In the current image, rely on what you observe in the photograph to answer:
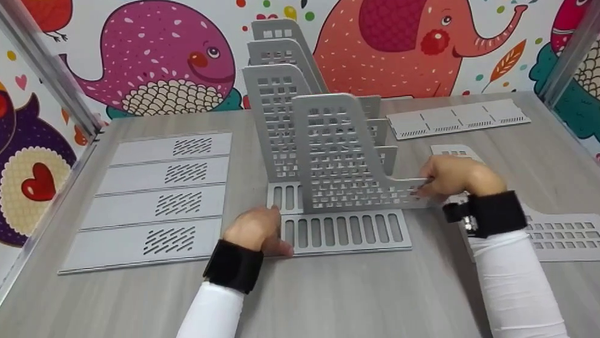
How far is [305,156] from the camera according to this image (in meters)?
0.480

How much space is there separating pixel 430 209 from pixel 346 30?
1.365 feet

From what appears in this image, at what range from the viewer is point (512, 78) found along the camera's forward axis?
30.77 inches

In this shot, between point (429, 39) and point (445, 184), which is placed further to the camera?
point (429, 39)

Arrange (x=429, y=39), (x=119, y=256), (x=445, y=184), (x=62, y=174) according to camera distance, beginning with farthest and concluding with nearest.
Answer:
(x=62, y=174), (x=429, y=39), (x=119, y=256), (x=445, y=184)

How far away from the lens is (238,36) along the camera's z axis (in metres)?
0.681

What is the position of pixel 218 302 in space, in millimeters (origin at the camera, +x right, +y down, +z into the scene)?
(-101, 166, 408)

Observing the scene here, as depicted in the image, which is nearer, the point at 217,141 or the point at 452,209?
the point at 452,209

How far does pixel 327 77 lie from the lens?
2.489ft

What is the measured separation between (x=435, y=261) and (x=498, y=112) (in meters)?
0.446

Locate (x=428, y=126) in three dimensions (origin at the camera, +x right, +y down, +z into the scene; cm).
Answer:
(30.2, -10.0, 72.6)

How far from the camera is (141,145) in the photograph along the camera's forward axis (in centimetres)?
75.1

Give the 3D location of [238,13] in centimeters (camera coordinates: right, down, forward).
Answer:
(-12.8, -32.3, 64.8)

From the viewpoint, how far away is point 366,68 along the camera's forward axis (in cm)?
75.0

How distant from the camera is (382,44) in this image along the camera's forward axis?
2.300 feet

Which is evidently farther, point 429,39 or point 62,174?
point 62,174

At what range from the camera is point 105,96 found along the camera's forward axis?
79.6cm

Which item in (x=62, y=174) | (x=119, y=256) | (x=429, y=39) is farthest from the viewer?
(x=62, y=174)

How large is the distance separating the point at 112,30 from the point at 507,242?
81.9cm

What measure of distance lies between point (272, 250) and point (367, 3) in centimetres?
52.3

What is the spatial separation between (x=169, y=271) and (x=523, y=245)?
21.12 inches

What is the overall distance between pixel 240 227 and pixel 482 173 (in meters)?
0.347

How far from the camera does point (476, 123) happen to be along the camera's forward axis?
2.381ft
